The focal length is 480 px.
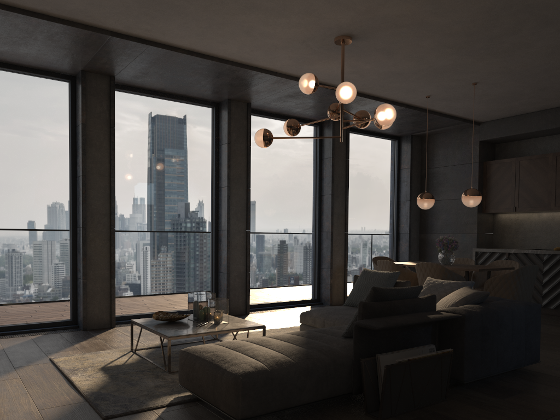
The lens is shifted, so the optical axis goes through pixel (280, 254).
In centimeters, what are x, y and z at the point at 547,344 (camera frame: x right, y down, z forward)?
(287, 96, 517)

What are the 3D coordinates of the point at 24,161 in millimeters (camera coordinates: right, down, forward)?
(-2907, -1054, 5490)

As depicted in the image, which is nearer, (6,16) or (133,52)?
(6,16)

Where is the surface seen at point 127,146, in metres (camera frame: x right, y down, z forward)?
(-1.95, -1.37, 6.16)

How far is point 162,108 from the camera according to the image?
6.41 m

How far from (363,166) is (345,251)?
1.67 m

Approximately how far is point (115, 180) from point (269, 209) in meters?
2.37

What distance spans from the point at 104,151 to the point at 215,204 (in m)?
1.70

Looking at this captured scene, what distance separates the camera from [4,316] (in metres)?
5.43

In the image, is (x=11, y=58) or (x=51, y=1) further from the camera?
(x=11, y=58)

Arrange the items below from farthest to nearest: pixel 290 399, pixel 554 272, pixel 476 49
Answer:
pixel 554 272
pixel 476 49
pixel 290 399

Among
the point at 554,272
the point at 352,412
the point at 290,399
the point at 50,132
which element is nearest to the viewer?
the point at 290,399

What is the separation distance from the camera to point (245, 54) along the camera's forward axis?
515 centimetres

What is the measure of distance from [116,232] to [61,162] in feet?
3.41

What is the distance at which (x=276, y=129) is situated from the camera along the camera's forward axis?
7479mm

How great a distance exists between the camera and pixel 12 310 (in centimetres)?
548

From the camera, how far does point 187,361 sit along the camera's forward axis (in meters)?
3.25

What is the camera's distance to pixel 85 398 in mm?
3302

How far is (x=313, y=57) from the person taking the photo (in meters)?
5.21

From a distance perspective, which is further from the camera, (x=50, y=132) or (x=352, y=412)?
(x=50, y=132)

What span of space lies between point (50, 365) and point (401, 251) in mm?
6580

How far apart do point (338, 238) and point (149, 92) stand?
3654 mm

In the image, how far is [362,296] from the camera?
16.5 feet
